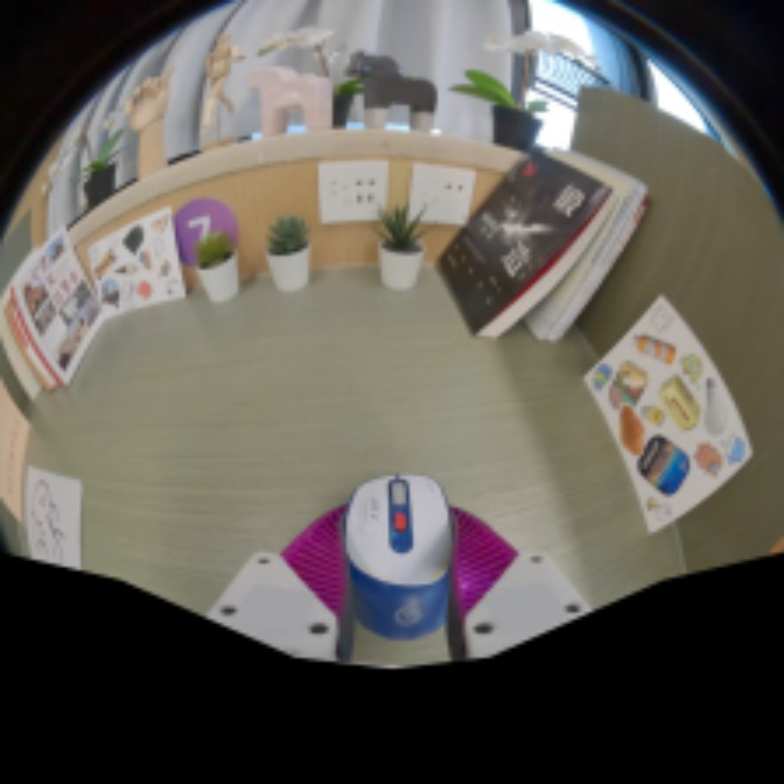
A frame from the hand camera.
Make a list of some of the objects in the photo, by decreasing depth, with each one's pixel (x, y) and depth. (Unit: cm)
1. small potted succulent: [400, 253], 35.2 cm
2. white wall socket: [442, 194], 35.0 cm
3. small potted succulent: [288, 250], 34.7 cm
4. white wall socket: [355, 190], 33.1 cm
5. small potted succulent: [215, 253], 32.4 cm
6. white book: [561, 309], 31.6 cm
7. purple round sign: [201, 218], 31.0 cm
8. black book: [526, 236], 29.0 cm

